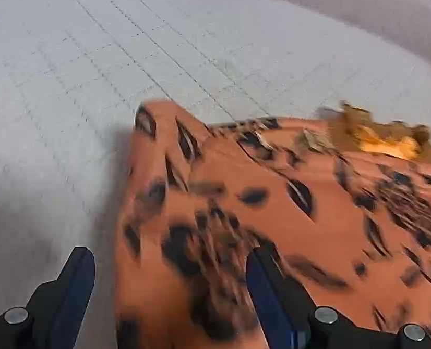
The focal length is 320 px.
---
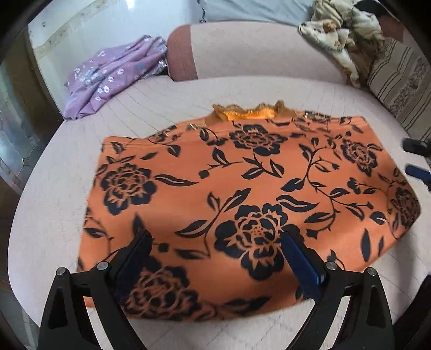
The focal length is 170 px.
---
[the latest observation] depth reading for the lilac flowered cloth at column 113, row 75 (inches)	15.1
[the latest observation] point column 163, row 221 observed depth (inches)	5.9
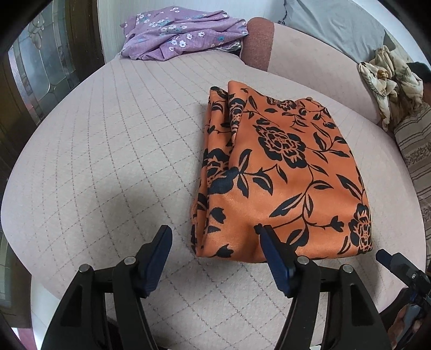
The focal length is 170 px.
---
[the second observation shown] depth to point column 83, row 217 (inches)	7.2
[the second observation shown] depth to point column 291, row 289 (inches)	4.1
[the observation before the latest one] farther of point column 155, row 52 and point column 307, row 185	point column 155, row 52
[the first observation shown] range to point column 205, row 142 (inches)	7.7
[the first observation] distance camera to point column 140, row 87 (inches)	9.5
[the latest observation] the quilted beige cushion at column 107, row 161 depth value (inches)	7.5
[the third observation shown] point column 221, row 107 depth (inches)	8.1
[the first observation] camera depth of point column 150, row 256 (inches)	5.4
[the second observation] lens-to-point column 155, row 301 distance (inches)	4.2
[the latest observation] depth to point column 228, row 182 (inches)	5.5
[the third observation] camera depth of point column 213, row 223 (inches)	4.7
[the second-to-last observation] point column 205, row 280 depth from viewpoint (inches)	4.6
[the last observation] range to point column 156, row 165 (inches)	7.7
